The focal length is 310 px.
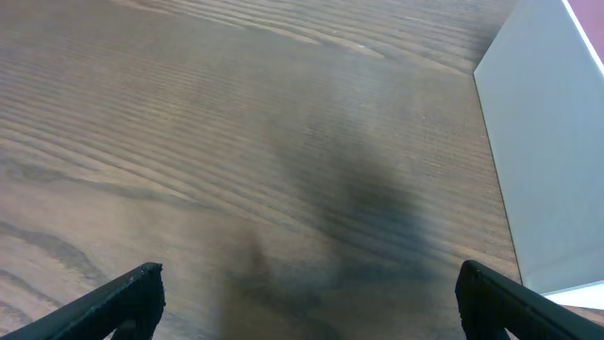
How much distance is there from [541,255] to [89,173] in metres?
0.29

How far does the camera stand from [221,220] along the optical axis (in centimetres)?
20.0

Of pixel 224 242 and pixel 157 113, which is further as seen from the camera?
pixel 157 113

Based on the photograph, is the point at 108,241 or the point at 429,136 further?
the point at 429,136

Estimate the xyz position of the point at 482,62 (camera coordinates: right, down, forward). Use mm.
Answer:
(151, -91, 257)

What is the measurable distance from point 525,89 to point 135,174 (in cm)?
26.9

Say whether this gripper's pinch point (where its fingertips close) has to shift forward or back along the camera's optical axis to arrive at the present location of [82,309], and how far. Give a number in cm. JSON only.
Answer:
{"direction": "back", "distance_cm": 2.7}

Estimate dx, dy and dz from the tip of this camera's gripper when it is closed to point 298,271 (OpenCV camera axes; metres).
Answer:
(-0.002, 0.027, 0.089)

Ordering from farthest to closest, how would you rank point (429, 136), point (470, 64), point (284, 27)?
point (284, 27) > point (470, 64) > point (429, 136)

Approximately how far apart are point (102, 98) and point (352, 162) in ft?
0.69

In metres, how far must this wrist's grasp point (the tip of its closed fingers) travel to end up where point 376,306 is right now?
0.10

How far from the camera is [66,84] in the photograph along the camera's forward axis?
25.9 centimetres

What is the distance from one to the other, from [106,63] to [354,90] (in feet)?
0.73

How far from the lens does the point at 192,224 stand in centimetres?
19.8

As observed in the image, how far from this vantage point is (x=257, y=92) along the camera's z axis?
0.26 metres

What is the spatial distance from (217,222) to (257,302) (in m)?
0.06

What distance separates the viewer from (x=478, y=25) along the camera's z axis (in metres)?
0.30

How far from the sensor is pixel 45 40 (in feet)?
0.94

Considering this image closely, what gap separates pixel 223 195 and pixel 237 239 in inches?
1.29

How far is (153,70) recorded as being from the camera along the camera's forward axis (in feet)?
0.88

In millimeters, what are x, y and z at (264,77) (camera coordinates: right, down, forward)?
(-34, -80, 265)

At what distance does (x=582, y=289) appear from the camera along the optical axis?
0.14m

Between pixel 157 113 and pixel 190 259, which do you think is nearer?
pixel 190 259

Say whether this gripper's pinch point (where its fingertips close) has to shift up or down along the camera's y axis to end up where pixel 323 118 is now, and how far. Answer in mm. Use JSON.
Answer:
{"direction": "up", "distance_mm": 75}

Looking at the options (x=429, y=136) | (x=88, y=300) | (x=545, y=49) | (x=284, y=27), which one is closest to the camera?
(x=88, y=300)

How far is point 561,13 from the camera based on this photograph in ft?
0.56

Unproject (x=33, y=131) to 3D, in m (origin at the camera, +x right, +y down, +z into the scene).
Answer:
(-0.209, -0.030, 0.234)
